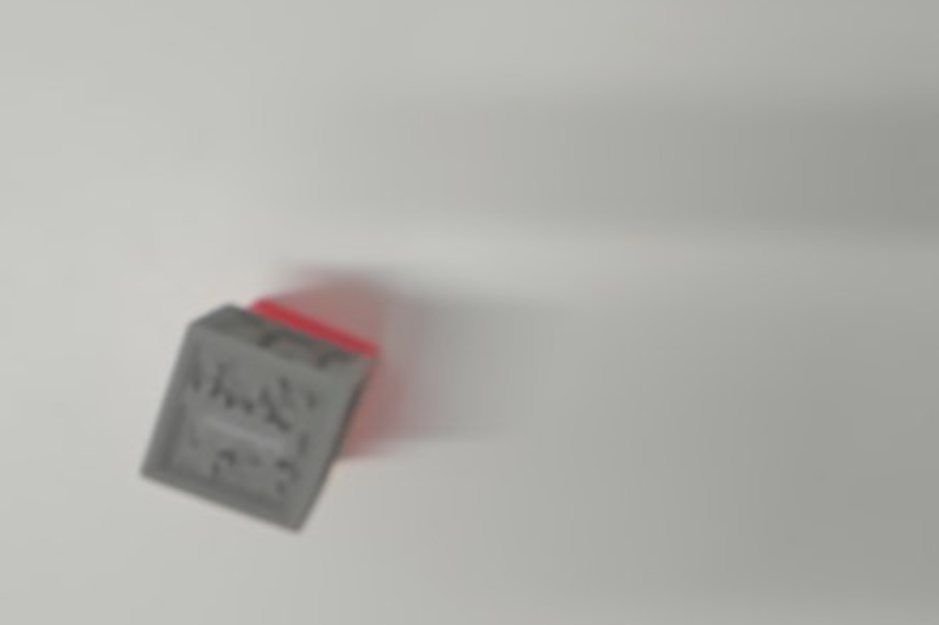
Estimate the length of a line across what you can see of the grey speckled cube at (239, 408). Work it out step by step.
Real size ≈ 5.7 cm
Edge pixels: (171, 383), (341, 446)
Apparent size = √((341 − 171)² + (446 − 383)²) = 181 px
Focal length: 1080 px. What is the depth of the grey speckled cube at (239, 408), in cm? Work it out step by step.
Depth = focal length × real size ÷ apparent size = 1080 × 5.7 ÷ 181 = 34.0 cm
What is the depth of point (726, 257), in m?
0.437
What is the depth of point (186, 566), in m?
0.465
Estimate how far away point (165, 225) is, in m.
0.435
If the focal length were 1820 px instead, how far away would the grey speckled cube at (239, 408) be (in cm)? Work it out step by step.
Depth = focal length × real size ÷ apparent size = 1820 × 5.7 ÷ 181 = 57.3 cm
